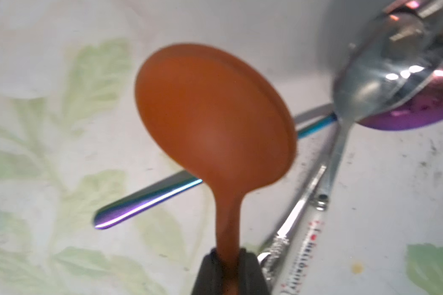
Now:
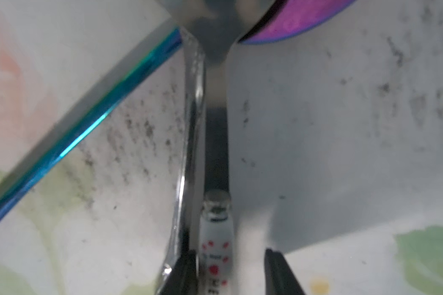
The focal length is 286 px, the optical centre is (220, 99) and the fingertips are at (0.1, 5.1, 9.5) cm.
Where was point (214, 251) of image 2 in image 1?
[317, 226]
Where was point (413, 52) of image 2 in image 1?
[441, 150]
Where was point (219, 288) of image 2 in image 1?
[311, 248]
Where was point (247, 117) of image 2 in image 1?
[350, 161]
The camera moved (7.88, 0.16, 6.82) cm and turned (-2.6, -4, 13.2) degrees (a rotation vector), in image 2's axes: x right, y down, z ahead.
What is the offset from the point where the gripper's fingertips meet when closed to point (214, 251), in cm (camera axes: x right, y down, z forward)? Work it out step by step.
Match in image 1: (317, 226)
Lens distortion: small
Without the rotation = (317, 226) rotated by (2.6, 4, -13.2) degrees = (363, 186)
Parallax in x = 363 − 214 = 149 px
Pixels from centre = 363 − 220 = 143 px
Depth = (focal length × move right − pixels from centre × move ahead) ÷ parallax = (286 × 7.88 − 143 × 6.82) ÷ 149 = (2253.68 − 975.26) ÷ 149 = 1278.42 ÷ 149 = 8.6 cm
Right of the camera ≈ -0.2 cm
Down from the camera ≈ 4.3 cm
From the fingertips = (right, down, depth) − fingertips = (-0.2, 4.3, 8.6) − (0.1, 5.1, 9.5) = (-0.3, -0.8, -0.9) cm
Would closing now pinch that exact spot? maybe
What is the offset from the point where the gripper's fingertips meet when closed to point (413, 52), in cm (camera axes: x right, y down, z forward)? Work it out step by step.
Match in image 1: (441, 150)
Lens distortion: small
Without the rotation = (441, 150) rotated by (2.6, 4, -13.2) degrees = (479, 83)
Parallax in x = 479 − 413 = 66 px
Pixels from centre = 479 − 220 = 259 px
Depth = (focal length × move right − pixels from centre × move ahead) ÷ parallax = (286 × 7.88 − 259 × 6.82) ÷ 66 = (2253.68 − 1766.38) ÷ 66 = 487.3 ÷ 66 = 7.4 cm
Right of the camera = (x − centre x) × depth ÷ focal length = (413 − 220) × 7.4 ÷ 286 = 5.0 cm
Down from the camera = (y − centre y) × depth ÷ focal length = (52 − 99) × 7.4 ÷ 286 = -1.2 cm
From the fingertips = (right, down, depth) − fingertips = (5.0, -1.2, 7.4) − (0.1, 5.1, 9.5) = (4.9, -6.3, -2.1) cm
Would closing now pinch that exact spot? no
